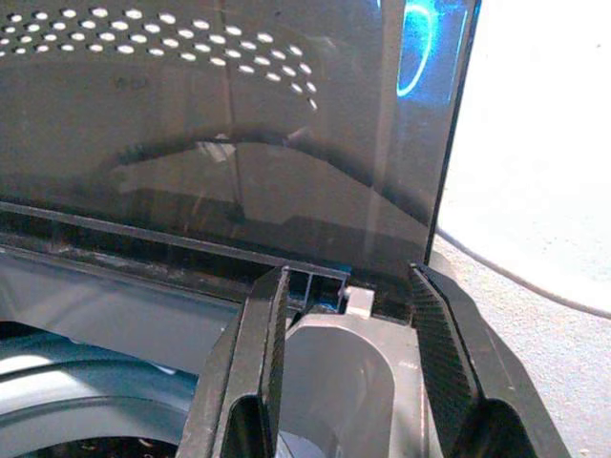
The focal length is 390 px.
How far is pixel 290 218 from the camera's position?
0.662 feet

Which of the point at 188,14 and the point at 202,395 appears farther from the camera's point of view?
the point at 188,14

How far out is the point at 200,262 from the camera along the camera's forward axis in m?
0.214

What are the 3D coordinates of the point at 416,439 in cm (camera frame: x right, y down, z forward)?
(3.0, 6.0, 10.6)

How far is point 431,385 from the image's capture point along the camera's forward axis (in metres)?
0.088

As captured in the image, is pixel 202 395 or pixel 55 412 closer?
pixel 202 395

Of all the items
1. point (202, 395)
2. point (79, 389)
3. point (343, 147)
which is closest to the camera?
point (202, 395)

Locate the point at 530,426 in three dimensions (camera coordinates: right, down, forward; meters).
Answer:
(0.036, 0.033, 0.061)

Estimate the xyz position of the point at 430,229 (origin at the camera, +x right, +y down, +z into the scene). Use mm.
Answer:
(60, 3, 187)

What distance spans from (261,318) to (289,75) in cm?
14.2

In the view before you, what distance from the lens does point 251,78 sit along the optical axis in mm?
196

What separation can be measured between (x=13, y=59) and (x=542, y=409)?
0.988ft

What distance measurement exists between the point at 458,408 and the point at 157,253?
0.190 m

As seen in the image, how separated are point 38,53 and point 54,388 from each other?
26.5 cm

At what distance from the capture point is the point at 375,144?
0.182m

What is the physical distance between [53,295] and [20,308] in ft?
0.136

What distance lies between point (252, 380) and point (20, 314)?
10.86 inches

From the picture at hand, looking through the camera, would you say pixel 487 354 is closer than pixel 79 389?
Yes

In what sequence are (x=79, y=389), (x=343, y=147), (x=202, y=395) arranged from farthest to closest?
1. (x=79, y=389)
2. (x=343, y=147)
3. (x=202, y=395)

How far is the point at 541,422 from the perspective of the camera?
62mm

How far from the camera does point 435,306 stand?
0.291 feet

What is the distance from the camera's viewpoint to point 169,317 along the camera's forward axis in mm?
218

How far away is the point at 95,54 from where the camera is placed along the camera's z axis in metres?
0.214
